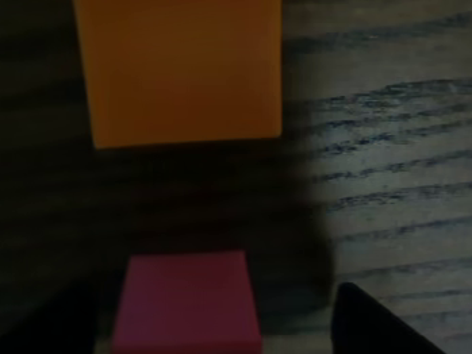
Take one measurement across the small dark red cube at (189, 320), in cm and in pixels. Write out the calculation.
Actual size: about 2.5 cm
Edges: (115, 320), (257, 320)
Apparent size = 257 - 115 = 142 px
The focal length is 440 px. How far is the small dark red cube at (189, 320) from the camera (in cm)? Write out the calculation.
Depth = focal length * actual size / apparent size = 440 * 2.5 / 142 = 7.7 cm
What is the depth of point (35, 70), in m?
0.081
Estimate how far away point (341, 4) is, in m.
0.080
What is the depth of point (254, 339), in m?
0.073
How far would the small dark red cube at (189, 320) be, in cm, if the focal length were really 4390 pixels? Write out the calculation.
Depth = focal length * actual size / apparent size = 4390 * 2.5 / 142 = 77.3 cm
